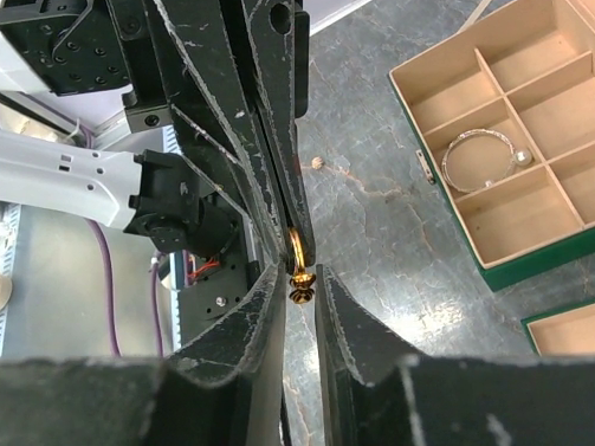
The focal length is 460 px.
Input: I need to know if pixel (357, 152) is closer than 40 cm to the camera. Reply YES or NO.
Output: NO
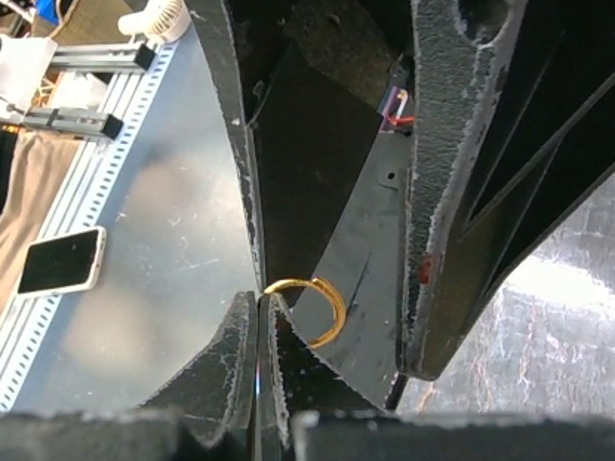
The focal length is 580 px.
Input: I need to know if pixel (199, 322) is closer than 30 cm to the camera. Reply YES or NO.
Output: NO
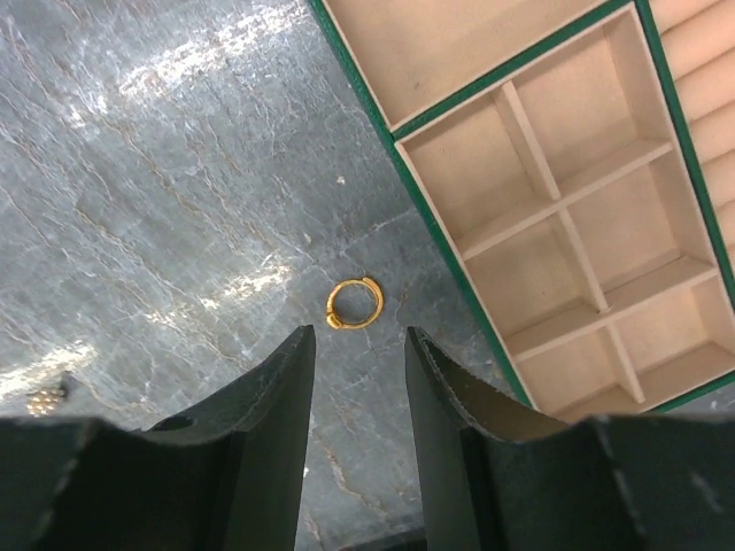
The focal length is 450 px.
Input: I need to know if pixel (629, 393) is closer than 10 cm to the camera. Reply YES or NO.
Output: NO
